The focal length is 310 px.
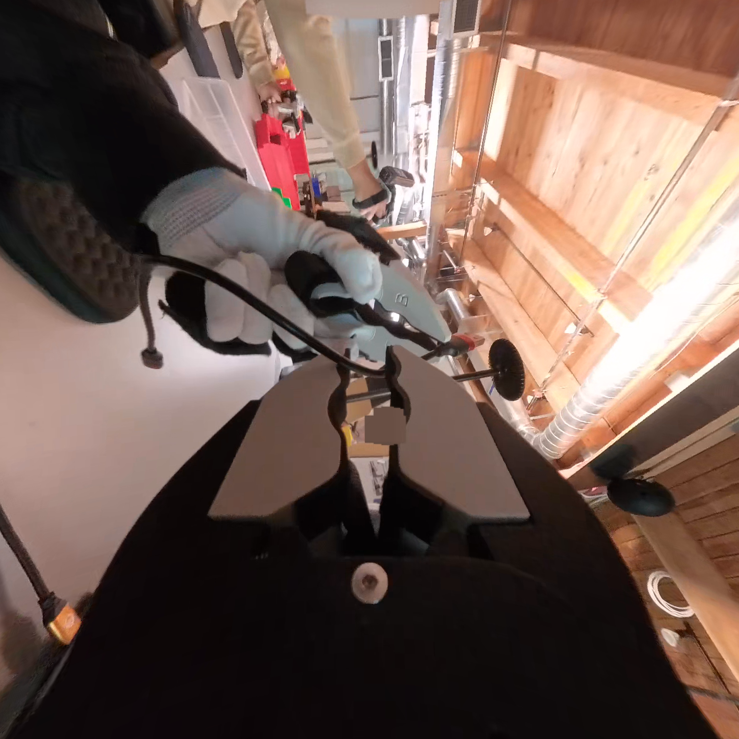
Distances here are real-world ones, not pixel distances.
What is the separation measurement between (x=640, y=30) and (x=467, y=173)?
107.53 inches

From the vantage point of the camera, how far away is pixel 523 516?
0.064 m

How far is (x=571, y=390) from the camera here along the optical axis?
11.401ft

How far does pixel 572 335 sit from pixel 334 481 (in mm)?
3202

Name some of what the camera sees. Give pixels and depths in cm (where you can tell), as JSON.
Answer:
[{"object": "black cable", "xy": [248, 300]}, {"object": "red-collared plug", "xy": [463, 341], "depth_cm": 16.9}, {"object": "white bench", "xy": [72, 400], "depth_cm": 22.6}]

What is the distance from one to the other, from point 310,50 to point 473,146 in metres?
5.423

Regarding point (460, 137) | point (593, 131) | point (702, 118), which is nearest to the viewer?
point (702, 118)

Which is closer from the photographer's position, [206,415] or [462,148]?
[206,415]

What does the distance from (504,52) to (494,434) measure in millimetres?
4815

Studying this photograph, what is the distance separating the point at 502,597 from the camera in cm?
4.8

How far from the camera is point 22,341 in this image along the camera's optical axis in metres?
0.199

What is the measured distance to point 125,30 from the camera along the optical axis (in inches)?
23.97

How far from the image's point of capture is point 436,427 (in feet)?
0.281

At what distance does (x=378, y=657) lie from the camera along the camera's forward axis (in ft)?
0.138

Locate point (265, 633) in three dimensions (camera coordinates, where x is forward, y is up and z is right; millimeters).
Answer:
(44, -38, -15)

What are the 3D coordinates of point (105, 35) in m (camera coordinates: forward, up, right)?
(0.155, 0.167, -0.132)

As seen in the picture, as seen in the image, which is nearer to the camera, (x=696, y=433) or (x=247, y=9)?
(x=247, y=9)

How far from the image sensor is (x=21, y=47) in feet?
0.457
